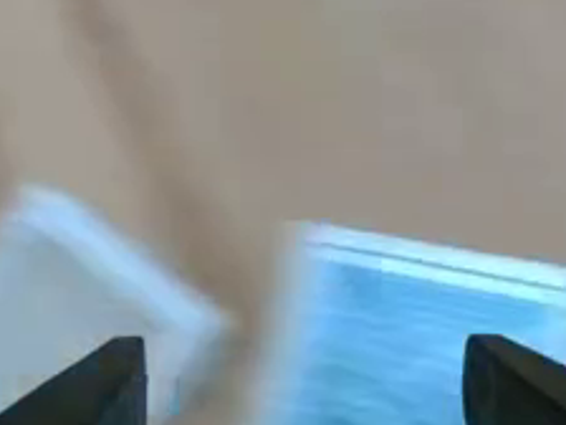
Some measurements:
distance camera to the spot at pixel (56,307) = 20.5cm.
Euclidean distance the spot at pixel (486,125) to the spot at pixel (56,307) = 11.8cm.
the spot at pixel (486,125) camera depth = 21.1cm.
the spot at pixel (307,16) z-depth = 23.3cm.
